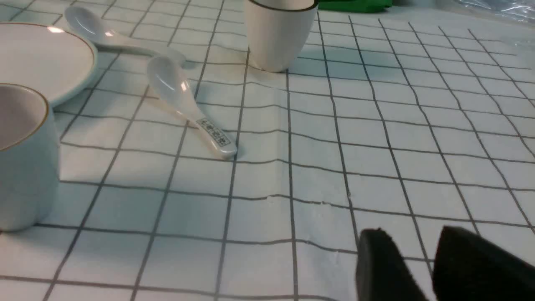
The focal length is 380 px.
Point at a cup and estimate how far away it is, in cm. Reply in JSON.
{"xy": [28, 137], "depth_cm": 20.5}
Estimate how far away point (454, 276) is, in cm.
9.4
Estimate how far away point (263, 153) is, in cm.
33.0
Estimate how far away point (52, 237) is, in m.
0.249
